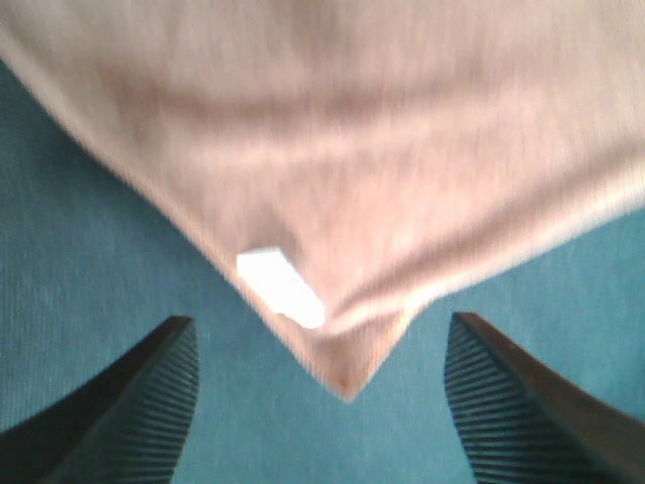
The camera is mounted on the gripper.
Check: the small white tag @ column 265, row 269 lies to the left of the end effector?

Yes

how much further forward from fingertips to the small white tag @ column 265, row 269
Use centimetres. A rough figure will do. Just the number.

8

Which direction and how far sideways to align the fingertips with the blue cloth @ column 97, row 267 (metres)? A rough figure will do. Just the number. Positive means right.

-0.08

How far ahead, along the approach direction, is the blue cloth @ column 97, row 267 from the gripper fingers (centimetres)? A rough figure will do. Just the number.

7

